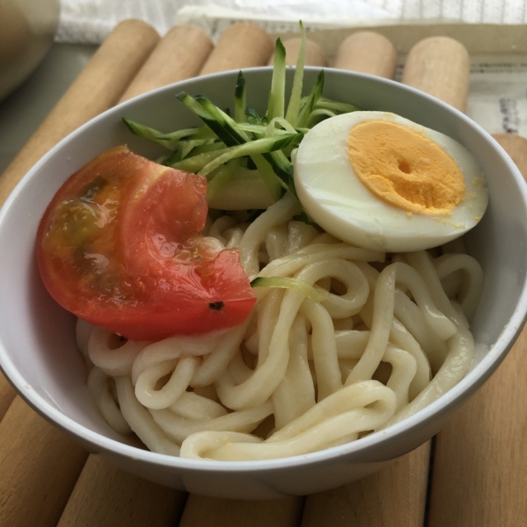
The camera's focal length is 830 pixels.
(1) Is the red tomato slice at (x=138, y=252) small enough across to fit a 0.1m opening? Reply YES or NO.
Solution: YES
(2) Would you say the boiled egg half at (x=388, y=182) is wider than 0.06m? Reply YES or NO.
Solution: NO
(3) Along its longest axis, how long is the boiled egg half at (x=388, y=182)? (in meters) Number only.
Solution: 0.055
